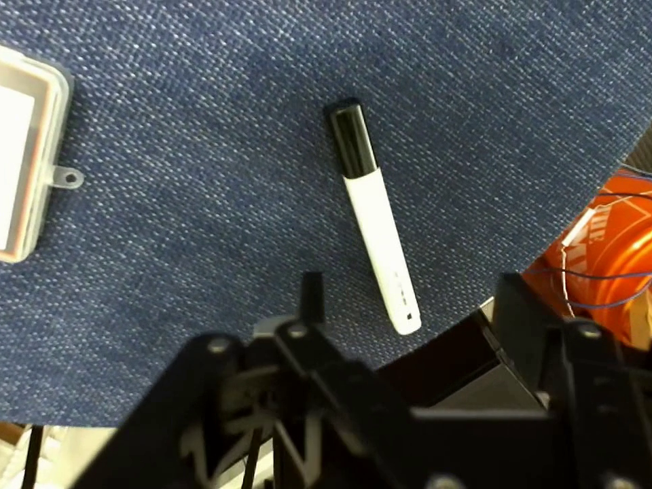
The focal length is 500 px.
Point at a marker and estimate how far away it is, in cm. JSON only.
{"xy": [375, 223], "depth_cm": 25.8}
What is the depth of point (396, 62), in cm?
23.2
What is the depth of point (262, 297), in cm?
28.6
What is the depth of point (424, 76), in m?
0.237
